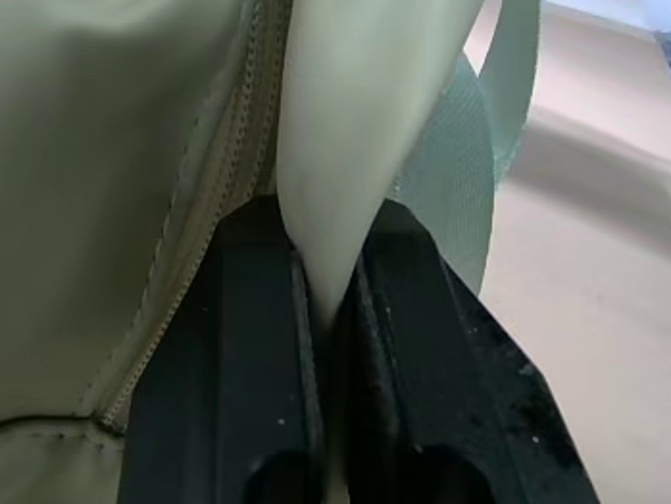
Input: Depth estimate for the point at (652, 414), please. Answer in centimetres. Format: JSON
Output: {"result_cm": 28.9}
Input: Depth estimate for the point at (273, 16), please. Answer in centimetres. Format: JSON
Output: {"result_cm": 8.4}
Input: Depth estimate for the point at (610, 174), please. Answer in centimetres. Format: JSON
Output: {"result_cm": 43.2}
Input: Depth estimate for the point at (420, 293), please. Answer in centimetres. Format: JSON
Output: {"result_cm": 6.8}
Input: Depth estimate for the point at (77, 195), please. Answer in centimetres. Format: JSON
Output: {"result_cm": 8.6}
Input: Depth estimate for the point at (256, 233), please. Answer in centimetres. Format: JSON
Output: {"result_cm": 7.5}
